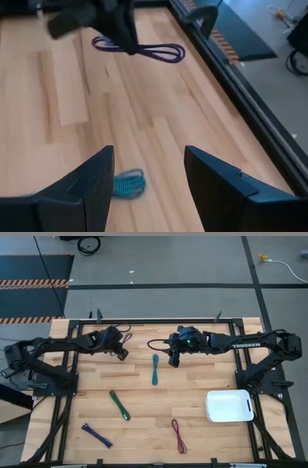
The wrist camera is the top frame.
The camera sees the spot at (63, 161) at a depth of 26.6 cm.
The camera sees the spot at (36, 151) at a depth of 26.5 cm.
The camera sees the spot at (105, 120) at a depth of 31.6 cm.
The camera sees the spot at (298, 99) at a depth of 175.3 cm.
